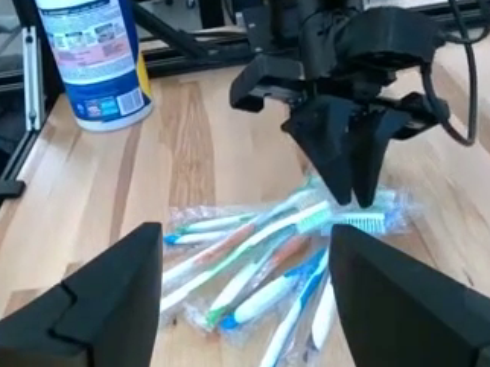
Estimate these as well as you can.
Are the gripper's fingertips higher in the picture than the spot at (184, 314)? yes
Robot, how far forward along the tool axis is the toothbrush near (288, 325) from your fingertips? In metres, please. 0.18 m
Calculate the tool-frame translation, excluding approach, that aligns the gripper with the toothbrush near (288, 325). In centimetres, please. right by 5 cm and down by 17 cm
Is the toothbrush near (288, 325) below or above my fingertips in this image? below
